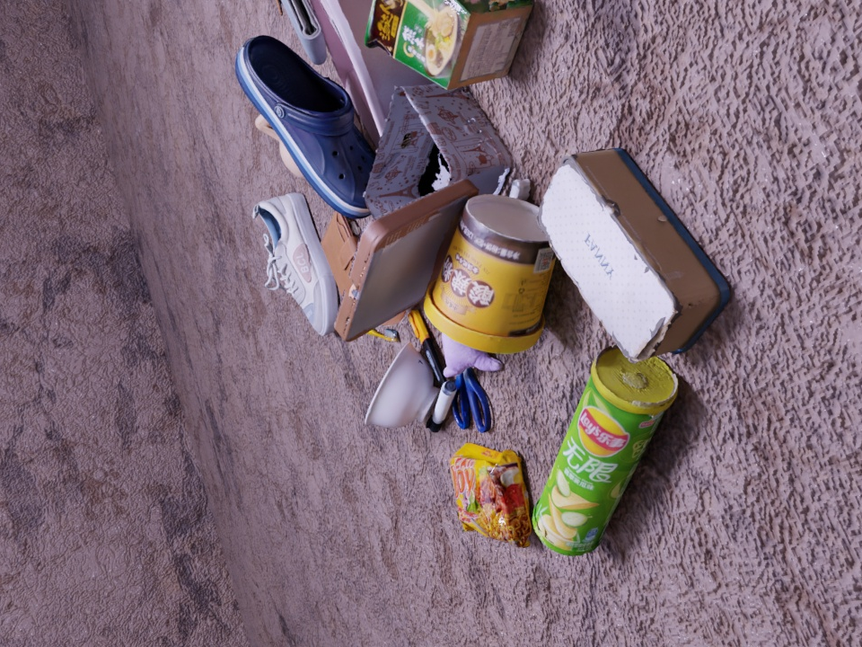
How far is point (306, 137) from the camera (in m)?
0.963
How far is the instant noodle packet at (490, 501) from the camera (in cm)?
95.8
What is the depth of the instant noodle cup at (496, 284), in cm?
77.8
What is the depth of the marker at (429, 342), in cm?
103.3
